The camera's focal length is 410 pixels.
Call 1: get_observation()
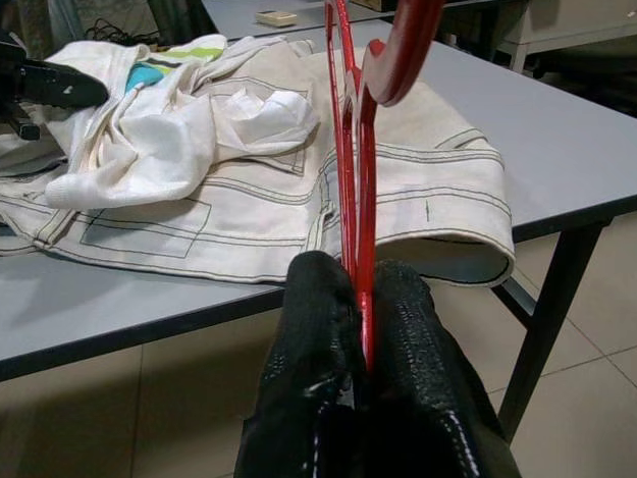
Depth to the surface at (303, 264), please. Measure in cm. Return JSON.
{"estimate_cm": 8.2}
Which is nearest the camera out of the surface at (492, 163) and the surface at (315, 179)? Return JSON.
{"estimate": "surface at (492, 163)"}
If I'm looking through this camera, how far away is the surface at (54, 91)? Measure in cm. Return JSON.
{"estimate_cm": 31.3}
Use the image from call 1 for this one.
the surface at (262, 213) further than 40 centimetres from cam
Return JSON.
{"estimate": false}
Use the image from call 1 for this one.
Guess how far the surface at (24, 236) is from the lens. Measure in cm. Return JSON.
{"estimate_cm": 27.6}
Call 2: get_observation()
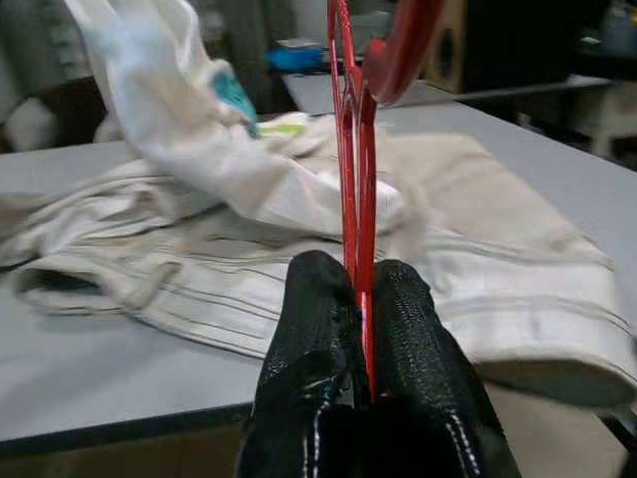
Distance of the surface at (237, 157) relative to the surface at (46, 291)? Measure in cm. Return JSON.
{"estimate_cm": 18.0}
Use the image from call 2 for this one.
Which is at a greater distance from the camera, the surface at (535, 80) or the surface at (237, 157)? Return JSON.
{"estimate": "surface at (535, 80)"}
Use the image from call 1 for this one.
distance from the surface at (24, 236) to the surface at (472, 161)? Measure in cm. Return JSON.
{"estimate_cm": 29.6}
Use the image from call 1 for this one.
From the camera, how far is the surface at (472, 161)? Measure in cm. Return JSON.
{"estimate_cm": 25.7}
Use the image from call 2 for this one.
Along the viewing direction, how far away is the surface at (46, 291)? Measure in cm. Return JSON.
{"estimate_cm": 31.5}
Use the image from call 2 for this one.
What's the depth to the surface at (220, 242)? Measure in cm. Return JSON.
{"estimate_cm": 34.4}
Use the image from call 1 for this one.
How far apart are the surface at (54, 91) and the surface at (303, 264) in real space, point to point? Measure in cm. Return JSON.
{"estimate_cm": 32.6}
